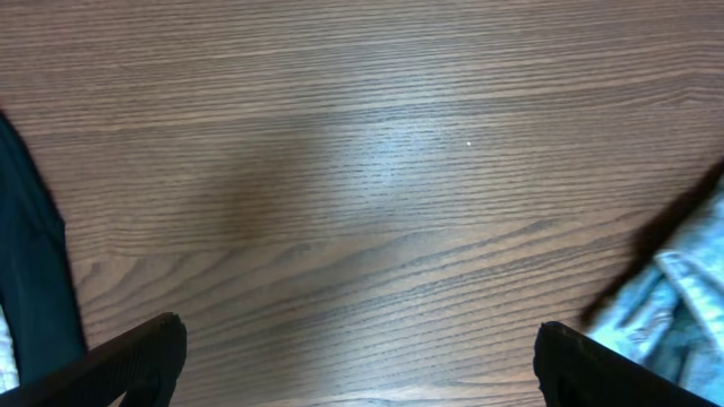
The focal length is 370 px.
forward reach from the gripper tips to the black garment at (36, 287): 12.5 cm
the black garment at (36, 287) left-right relation to gripper: left
